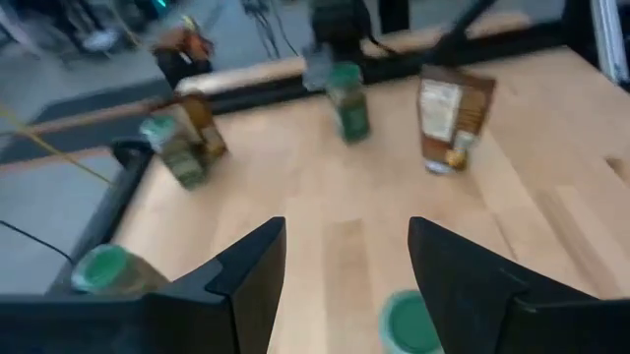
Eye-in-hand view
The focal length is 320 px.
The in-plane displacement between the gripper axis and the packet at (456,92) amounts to 14 cm right and 3 cm up.
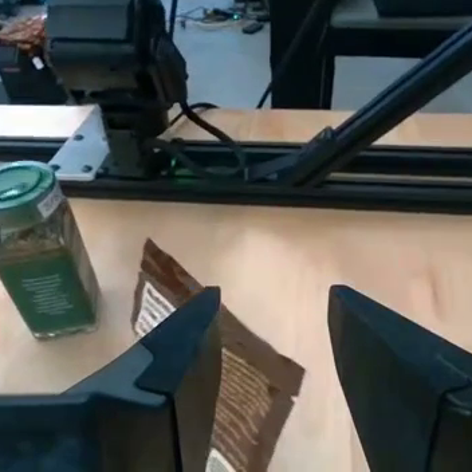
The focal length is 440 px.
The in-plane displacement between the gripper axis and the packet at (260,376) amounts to 0 cm left and 3 cm down.
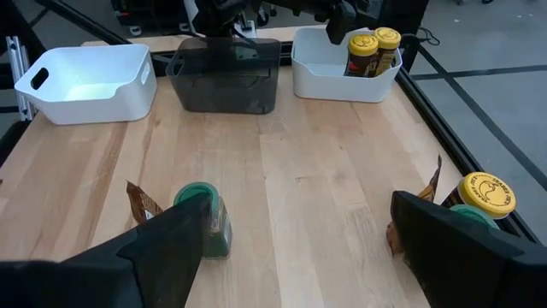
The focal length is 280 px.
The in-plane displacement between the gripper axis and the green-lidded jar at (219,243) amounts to 7 cm left and 15 cm down.
